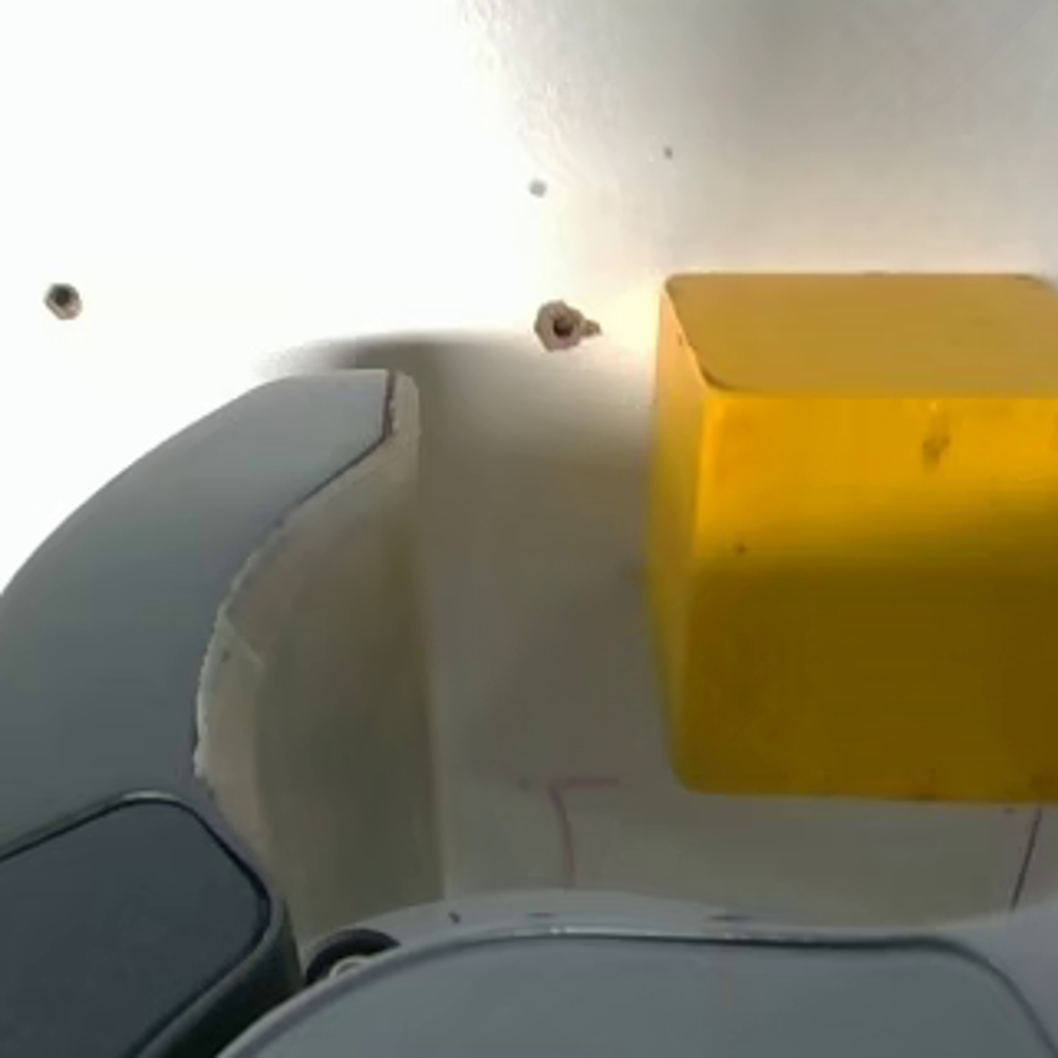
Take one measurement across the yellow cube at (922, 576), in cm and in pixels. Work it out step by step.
Physical size ≈ 5.4 cm
Opposite edges: (913, 799), (935, 279)
Size in pixels = √((935 − 913)² + (799 − 279)²) = 520 px
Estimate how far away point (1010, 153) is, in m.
0.14
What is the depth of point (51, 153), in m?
0.14
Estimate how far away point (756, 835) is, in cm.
17.3
